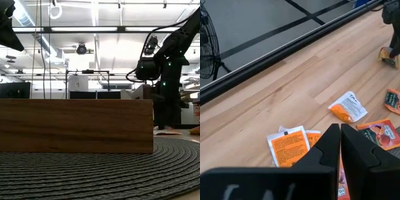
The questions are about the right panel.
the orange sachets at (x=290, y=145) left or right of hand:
left
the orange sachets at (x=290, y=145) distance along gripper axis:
6.7 in
